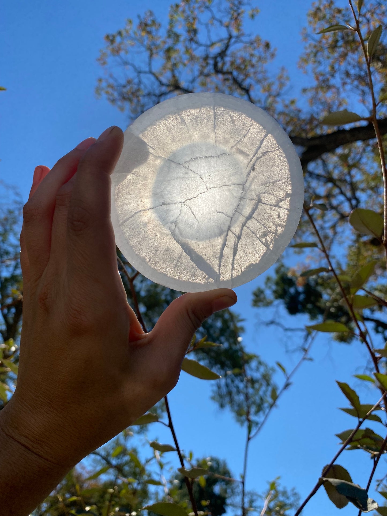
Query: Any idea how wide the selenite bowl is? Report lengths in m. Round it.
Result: Approx. 0.10 m.
